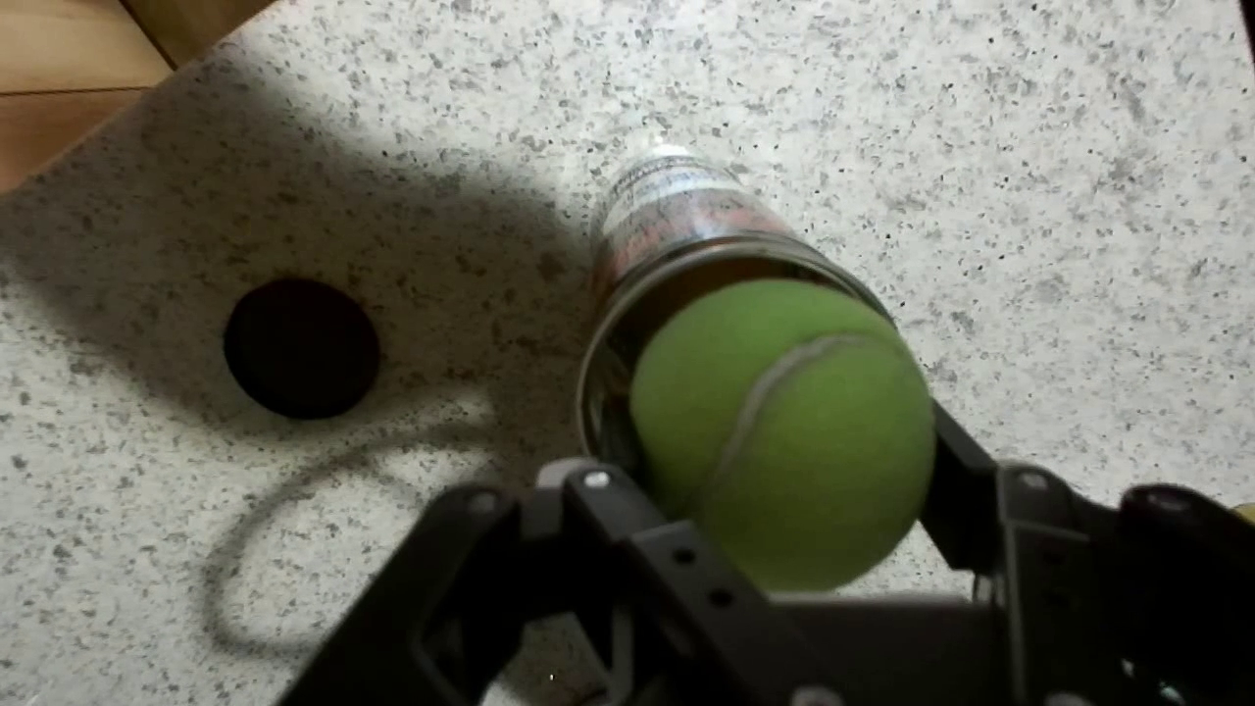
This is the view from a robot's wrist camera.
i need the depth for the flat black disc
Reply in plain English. The camera depth at the flat black disc is 37.8 centimetres.
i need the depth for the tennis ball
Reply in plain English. The camera depth at the tennis ball is 13.4 centimetres.
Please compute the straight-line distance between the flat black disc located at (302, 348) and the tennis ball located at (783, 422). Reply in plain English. Measured point to point, the flat black disc and the tennis ball are 31.6 centimetres apart.
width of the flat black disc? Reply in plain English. Edge to edge, the flat black disc spans 7.9 centimetres.
